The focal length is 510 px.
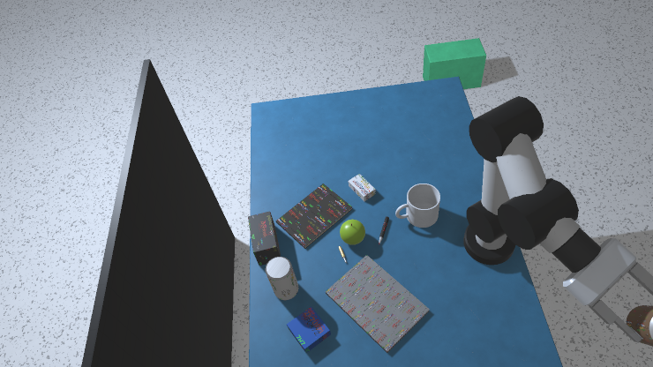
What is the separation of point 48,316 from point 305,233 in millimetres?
1566

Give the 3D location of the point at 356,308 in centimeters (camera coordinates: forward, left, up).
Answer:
(129.1, -7.5, -31.7)

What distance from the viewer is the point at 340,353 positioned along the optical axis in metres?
1.236

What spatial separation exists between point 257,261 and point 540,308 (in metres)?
0.739

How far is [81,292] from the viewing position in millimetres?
2404

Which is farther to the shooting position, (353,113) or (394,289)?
(353,113)

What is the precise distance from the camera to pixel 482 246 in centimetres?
133.0

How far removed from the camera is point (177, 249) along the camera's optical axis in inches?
65.37

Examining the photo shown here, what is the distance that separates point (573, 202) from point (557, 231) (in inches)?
2.57

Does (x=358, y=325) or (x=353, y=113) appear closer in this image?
(x=358, y=325)

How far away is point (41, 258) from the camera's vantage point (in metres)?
2.543

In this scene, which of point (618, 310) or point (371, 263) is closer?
point (371, 263)

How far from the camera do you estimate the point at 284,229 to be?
1.472m

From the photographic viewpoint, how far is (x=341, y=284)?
1.336 m

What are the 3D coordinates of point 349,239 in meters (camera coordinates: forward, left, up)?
(1.376, -0.063, -0.151)

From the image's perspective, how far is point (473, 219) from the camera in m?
1.264

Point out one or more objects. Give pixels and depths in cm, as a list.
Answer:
- box (309, 329): 125.2 cm
- can (281, 278): 124.4 cm

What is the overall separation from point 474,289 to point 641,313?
0.422 metres
